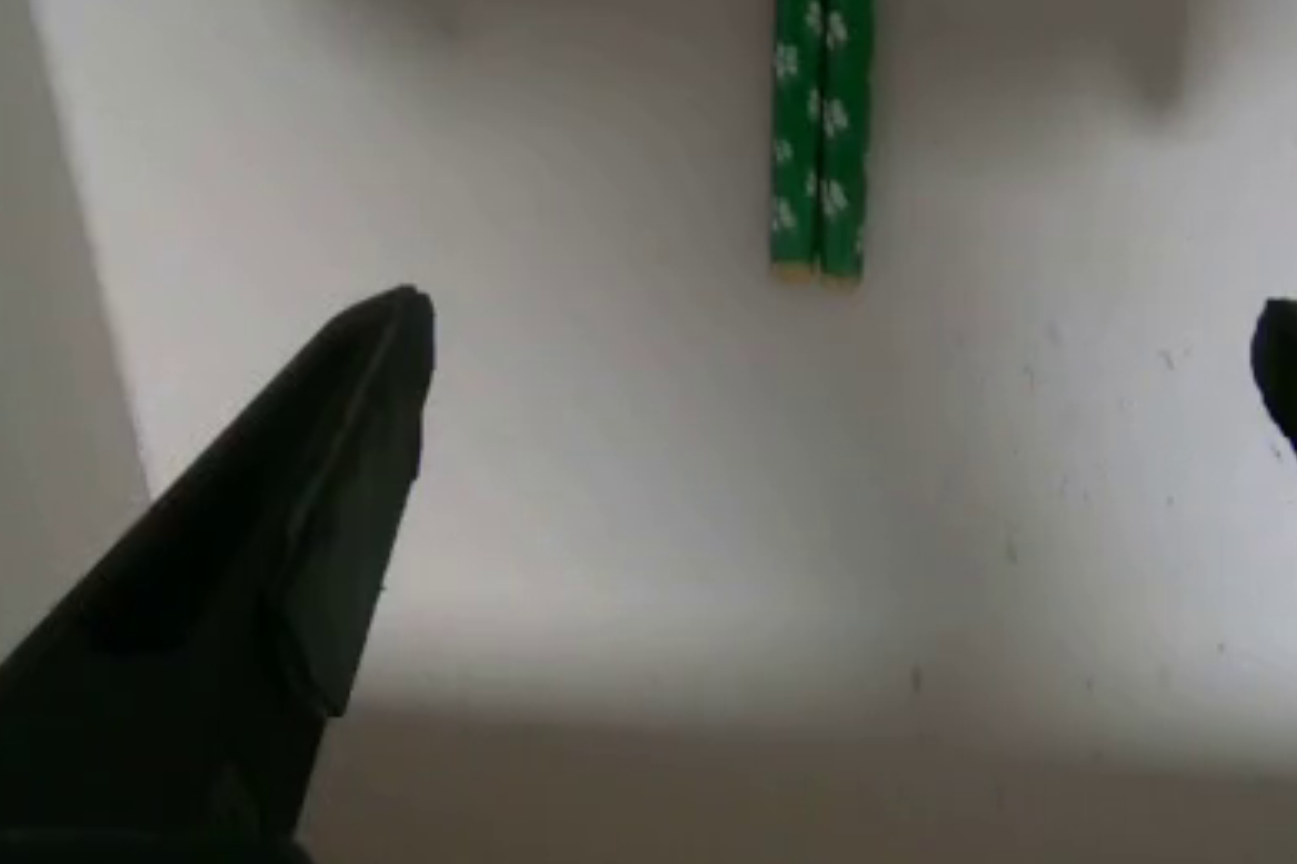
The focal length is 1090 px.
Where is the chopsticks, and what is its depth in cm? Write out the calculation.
Pixel: (828, 5)
Edges: (776, 14), (873, 20)
Span in the image = sqrt((873 - 776)^2 + (20 - 14)^2) = 97 px
Physical span ≈ 1.3 cm
Depth = focal length * physical span / span in the image = 1090 * 1.3 / 97 = 14.6 cm
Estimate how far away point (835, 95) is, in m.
0.153
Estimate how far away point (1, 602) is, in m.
0.168
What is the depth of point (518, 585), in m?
0.199
